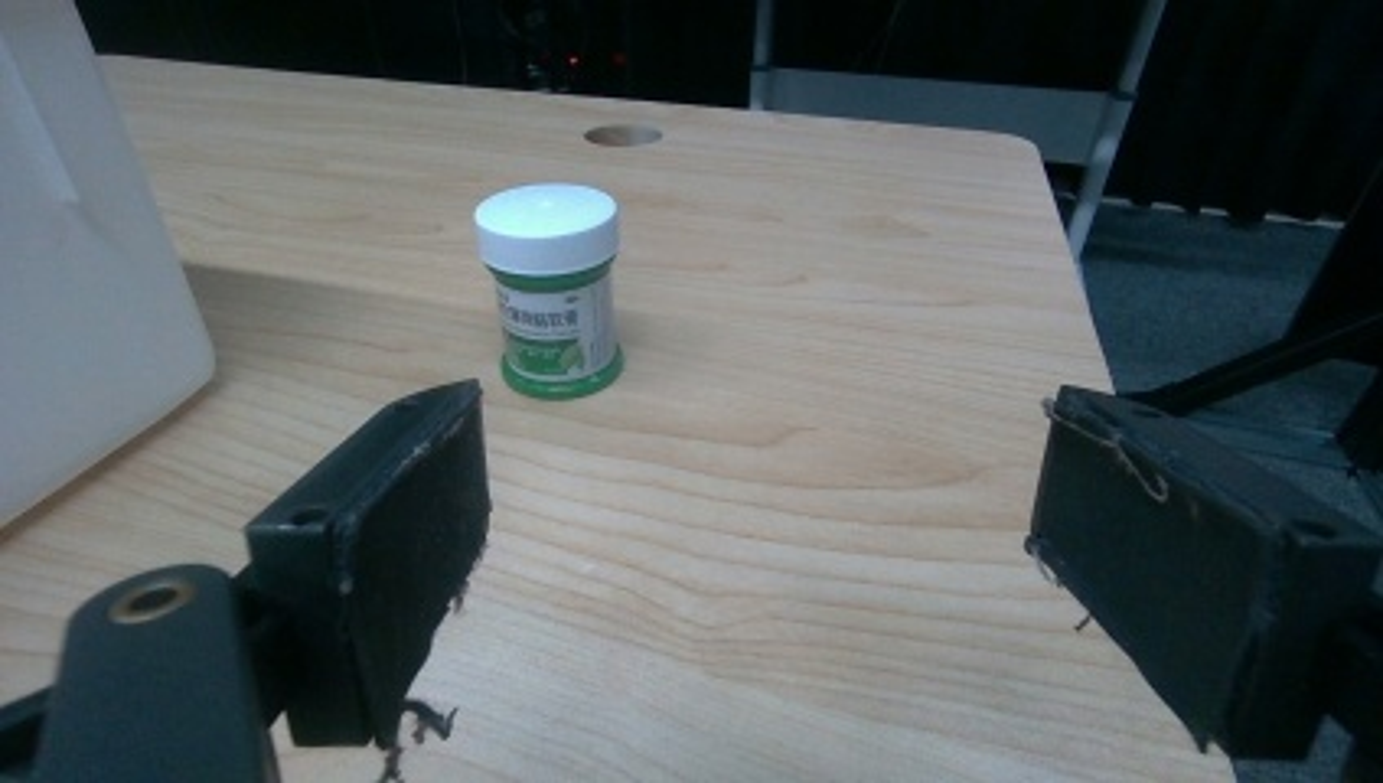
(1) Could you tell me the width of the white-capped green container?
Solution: 1.3 inches.
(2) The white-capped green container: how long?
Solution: 2.4 inches.
